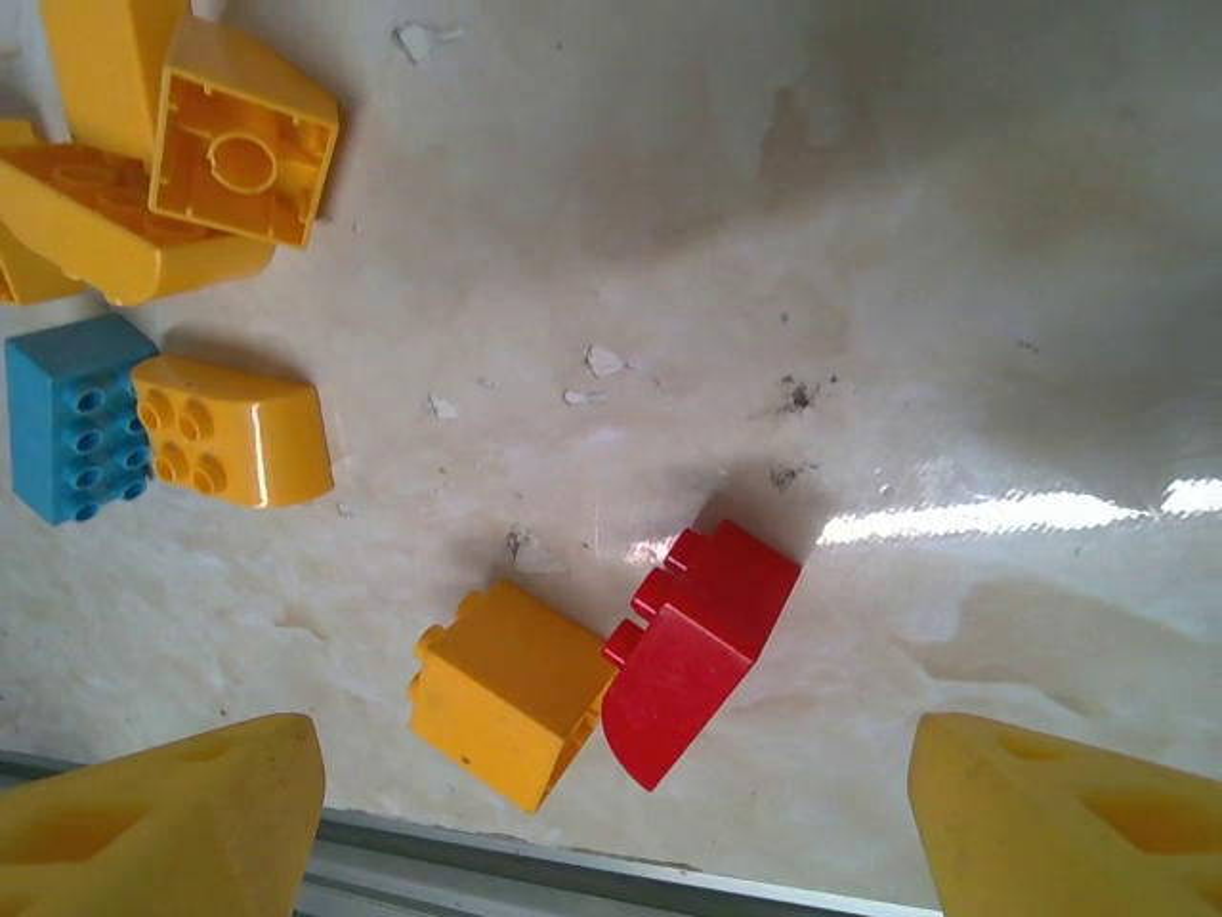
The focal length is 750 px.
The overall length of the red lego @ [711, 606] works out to 2.0 inches.
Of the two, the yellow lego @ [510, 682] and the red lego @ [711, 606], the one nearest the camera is the red lego.
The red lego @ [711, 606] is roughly 0.9 inches across.
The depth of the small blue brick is 8.8 inches.
